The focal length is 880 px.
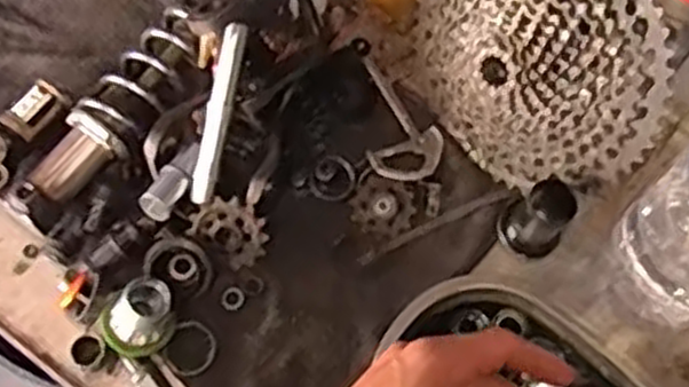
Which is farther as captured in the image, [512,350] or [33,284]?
[33,284]

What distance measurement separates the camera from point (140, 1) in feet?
2.345

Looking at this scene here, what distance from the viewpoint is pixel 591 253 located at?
2.115ft

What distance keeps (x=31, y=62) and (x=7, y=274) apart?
0.556 ft

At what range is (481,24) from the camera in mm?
584

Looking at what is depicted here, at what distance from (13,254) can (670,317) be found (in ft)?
1.516

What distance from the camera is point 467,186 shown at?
0.655m

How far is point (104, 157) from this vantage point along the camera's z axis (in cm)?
62.6

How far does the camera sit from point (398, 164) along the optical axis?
2.133 ft

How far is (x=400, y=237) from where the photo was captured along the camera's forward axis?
0.637 meters

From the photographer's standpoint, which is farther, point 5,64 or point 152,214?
point 5,64

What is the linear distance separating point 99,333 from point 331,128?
0.717ft

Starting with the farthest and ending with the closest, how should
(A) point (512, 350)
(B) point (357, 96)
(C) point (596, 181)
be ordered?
(B) point (357, 96)
(C) point (596, 181)
(A) point (512, 350)

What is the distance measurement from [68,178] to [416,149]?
251mm

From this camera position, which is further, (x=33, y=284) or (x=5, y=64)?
(x=5, y=64)

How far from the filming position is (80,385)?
1.952 feet

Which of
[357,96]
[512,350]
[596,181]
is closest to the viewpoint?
[512,350]

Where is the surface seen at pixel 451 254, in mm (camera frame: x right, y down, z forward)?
(76, 43, 628)

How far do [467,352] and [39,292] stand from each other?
31.5 cm

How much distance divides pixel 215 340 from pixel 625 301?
11.34 inches

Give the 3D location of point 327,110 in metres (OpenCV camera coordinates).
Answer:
(-0.013, -0.064, 0.667)

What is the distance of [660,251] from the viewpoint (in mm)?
608

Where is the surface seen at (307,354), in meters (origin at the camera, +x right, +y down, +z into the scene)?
(-0.025, 0.107, 0.597)
